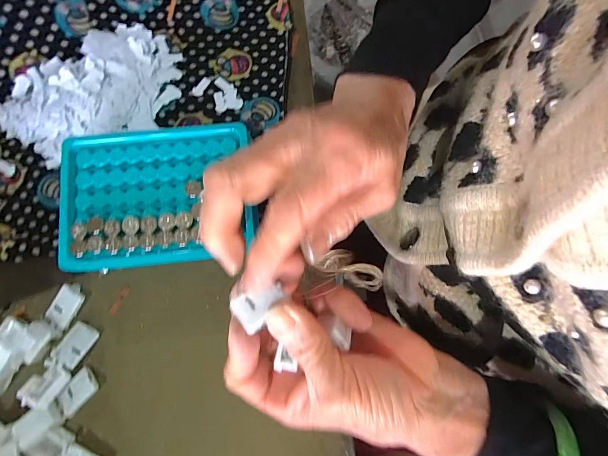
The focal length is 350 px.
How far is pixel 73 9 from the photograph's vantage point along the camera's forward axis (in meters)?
0.28

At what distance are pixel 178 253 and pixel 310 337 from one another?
4.61 inches

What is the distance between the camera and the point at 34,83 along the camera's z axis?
0.28 metres

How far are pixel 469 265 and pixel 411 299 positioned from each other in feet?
0.38

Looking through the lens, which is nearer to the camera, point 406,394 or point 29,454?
point 406,394

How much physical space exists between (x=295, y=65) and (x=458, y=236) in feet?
0.66

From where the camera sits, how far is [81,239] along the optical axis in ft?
0.77

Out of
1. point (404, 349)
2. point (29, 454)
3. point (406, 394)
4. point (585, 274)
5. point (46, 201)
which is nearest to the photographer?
point (585, 274)

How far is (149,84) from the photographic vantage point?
283mm

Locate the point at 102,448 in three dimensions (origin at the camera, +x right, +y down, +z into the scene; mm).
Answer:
(-141, 154, 242)

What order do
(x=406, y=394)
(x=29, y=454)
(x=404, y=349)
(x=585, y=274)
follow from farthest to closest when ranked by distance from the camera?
1. (x=29, y=454)
2. (x=404, y=349)
3. (x=406, y=394)
4. (x=585, y=274)

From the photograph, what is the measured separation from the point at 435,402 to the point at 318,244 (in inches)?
4.20

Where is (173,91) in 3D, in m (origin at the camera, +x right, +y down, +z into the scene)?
(-0.108, -0.112, 0.286)

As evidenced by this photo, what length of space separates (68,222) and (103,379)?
115mm

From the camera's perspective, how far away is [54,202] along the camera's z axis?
0.27 meters

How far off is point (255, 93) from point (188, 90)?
56 millimetres

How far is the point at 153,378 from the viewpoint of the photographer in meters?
0.26

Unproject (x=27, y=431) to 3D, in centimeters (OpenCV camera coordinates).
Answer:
(-18.4, 13.6, 23.1)

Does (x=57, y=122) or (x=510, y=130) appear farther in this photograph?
(x=57, y=122)

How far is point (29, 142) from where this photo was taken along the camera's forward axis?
0.27 metres

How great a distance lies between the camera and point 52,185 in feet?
0.89

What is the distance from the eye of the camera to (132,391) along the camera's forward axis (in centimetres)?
25.3

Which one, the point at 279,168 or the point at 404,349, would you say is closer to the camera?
the point at 279,168
